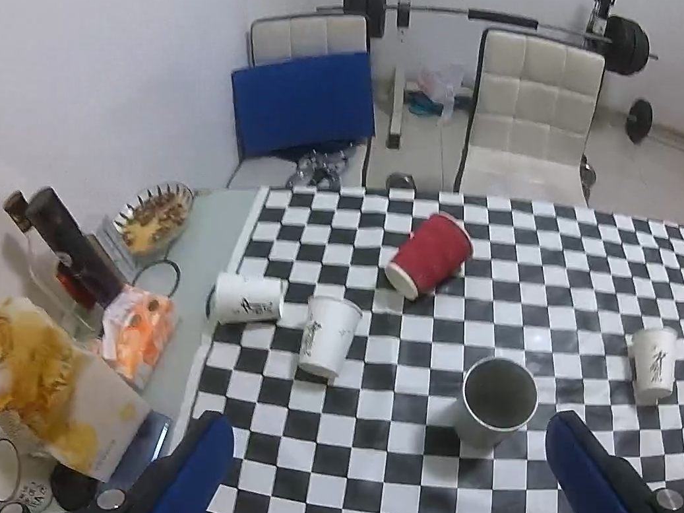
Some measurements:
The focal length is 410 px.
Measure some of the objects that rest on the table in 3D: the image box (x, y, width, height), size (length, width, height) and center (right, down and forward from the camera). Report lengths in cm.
gray metal cup: [444, 357, 94, 92]; [9.6, 8.2, 9.8]; [16.4, 17.4, 42.1] cm
white paper cup: [633, 327, 44, 74]; [8.9, 6.3, 7.0]; [43.1, 14.8, 43.3] cm
white paper cup: [297, 296, 65, 84]; [9.0, 6.3, 6.8]; [-1.6, 10.9, 51.2] cm
white paper cup: [213, 273, 73, 50]; [9.7, 4.5, 7.1]; [-12.6, 6.4, 55.9] cm
red paper cup: [385, 213, 87, 87]; [11.4, 7.3, 8.3]; [12.2, 0.9, 56.9] cm

